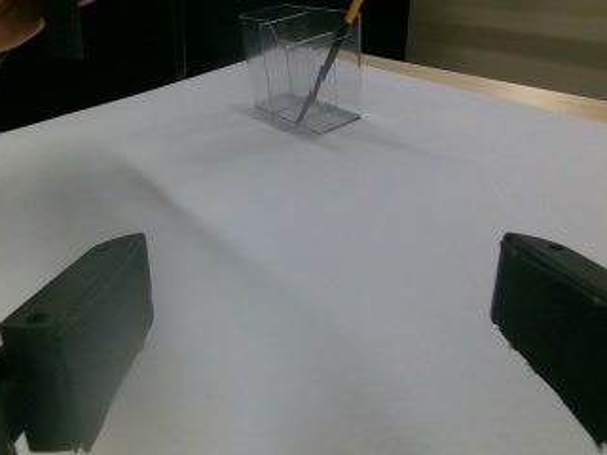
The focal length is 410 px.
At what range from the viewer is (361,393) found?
0.19 metres

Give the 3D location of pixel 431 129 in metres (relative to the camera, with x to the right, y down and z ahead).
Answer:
(0.120, -0.092, 0.391)

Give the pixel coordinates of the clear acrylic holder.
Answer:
(302, 65)

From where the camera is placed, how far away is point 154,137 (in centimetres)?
44.8

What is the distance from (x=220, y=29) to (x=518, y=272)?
1.08m

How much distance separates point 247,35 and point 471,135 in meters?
0.25

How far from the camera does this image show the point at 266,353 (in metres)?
0.21

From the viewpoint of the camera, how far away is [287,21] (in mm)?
415

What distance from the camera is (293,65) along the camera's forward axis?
0.39m

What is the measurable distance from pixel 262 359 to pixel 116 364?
143 mm

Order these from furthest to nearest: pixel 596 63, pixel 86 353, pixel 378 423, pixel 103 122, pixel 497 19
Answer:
pixel 497 19, pixel 596 63, pixel 103 122, pixel 378 423, pixel 86 353

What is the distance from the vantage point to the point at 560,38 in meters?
1.23

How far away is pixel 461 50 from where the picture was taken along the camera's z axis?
4.654 ft

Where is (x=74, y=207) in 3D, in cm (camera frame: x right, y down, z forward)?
(-19.7, -1.7, 34.5)

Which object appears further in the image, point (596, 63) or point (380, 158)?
point (596, 63)

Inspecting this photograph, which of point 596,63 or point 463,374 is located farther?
point 596,63

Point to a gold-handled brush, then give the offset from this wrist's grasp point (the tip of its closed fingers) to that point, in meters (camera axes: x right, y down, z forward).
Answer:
(329, 61), offset (0.019, -0.159, 0.267)

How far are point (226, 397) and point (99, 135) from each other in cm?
39.0

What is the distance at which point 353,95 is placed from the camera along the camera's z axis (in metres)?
0.41
